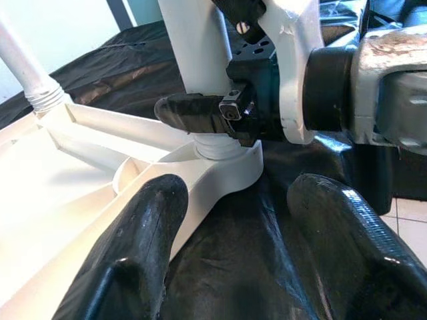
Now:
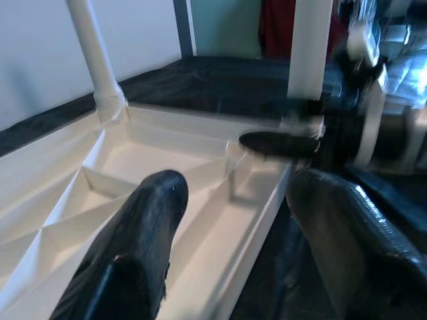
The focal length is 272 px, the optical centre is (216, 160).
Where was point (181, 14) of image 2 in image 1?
out of view
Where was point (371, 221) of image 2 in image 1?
on the gripper
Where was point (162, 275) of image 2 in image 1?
on the gripper
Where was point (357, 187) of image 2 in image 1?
on the gripper
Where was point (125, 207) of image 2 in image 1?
on the gripper
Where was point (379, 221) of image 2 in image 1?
on the gripper
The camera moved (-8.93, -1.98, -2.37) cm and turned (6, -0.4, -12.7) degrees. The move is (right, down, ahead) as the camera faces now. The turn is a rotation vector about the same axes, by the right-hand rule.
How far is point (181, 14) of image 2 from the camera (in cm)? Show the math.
Match in image 1: out of view, so can't triangulate
Depth by eye ~ 85.6 cm
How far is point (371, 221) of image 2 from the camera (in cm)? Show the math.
Match in image 1: it moves with the camera, so can't triangulate
Depth by eye ~ 6.3 cm
